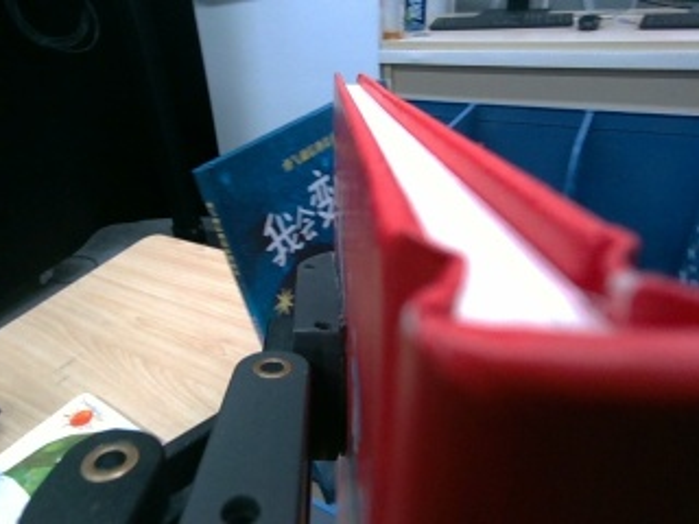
### Say how far the blue book located at (269, 234) is from the rack located at (625, 186).
My estimate is 0.26 m.

### Estimate depth: the spot at (256, 99).
Maybe 1.79 m.

### Depth-wise, which is further back, the rack located at (625, 186) or the blue book located at (269, 234)?
The rack.

### Determine the additional camera distance of the spot at (274, 27) over the spot at (645, 208).
It's 1.24 m deeper.

